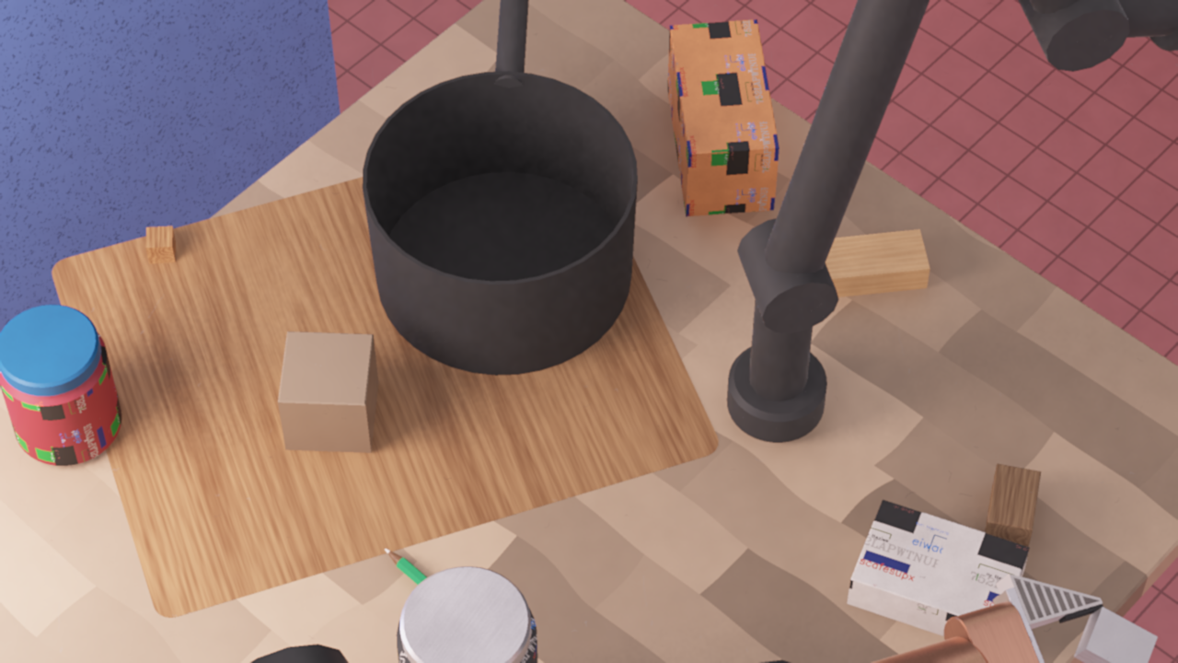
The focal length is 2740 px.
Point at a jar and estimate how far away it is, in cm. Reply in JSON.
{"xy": [58, 385], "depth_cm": 189.7}
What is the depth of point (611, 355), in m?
2.034
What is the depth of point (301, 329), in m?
2.048
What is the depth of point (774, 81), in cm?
319.7
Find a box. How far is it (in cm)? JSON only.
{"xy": [929, 568], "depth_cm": 188.6}
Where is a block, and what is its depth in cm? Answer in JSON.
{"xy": [329, 391], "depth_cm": 193.9}
